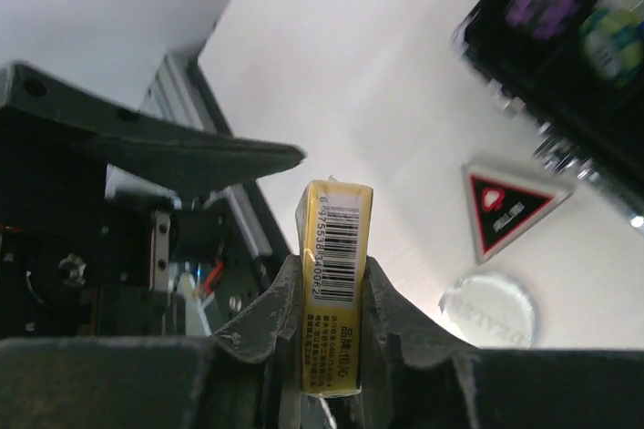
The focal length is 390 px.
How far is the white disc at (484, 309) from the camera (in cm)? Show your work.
Real size ~ 6.2 cm
Endpoints: (440, 309), (536, 309)
Size in the image = 536 - 440 = 96 px
Distance = focal length * real size / size in the image = 390 * 6.2 / 96 = 25.2 cm
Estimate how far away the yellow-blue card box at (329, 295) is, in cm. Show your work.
Real size ~ 6.4 cm
Endpoints: (323, 396), (336, 181)
Size in the image = sqrt((336 - 323)**2 + (396 - 181)**2) = 215 px
Distance = focal length * real size / size in the image = 390 * 6.4 / 215 = 11.6 cm
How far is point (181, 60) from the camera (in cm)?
56.8
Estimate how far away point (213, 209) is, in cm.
44.9
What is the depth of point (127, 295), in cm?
17.8
